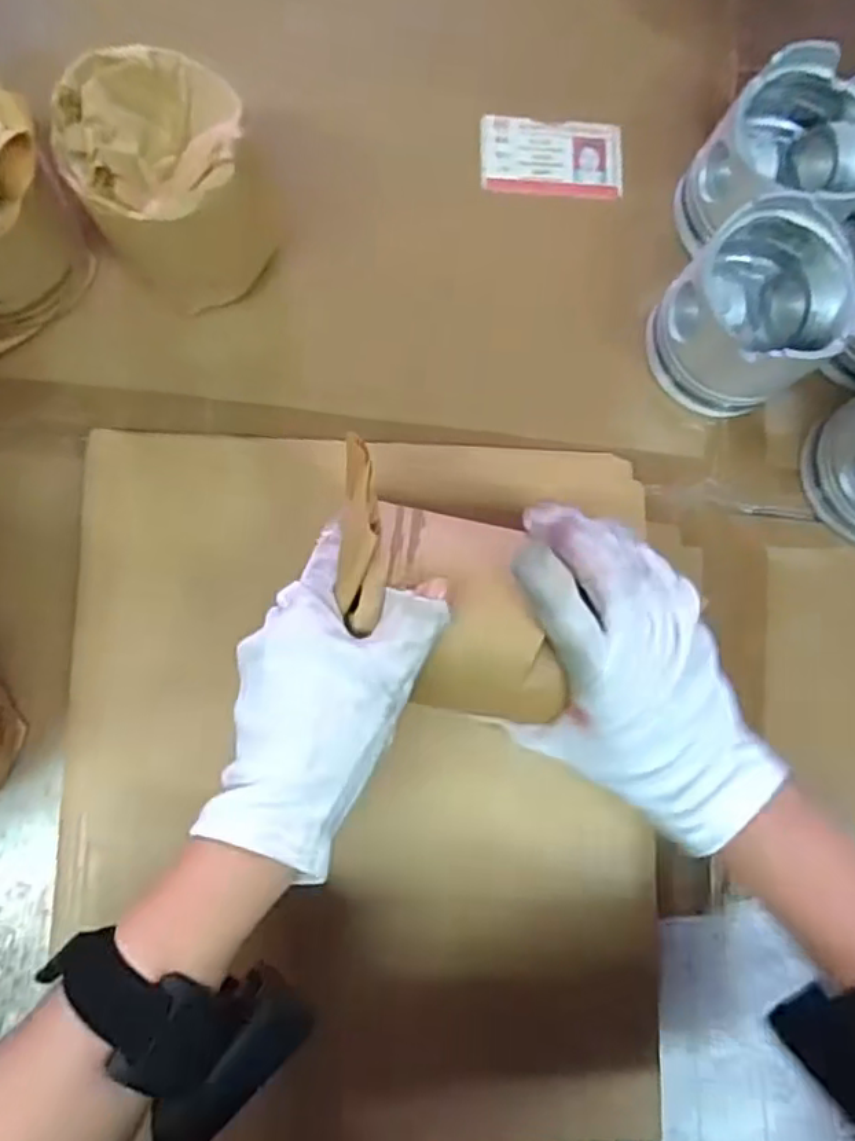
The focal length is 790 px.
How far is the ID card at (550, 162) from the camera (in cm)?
50.7
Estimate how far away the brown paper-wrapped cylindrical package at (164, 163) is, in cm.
42.1
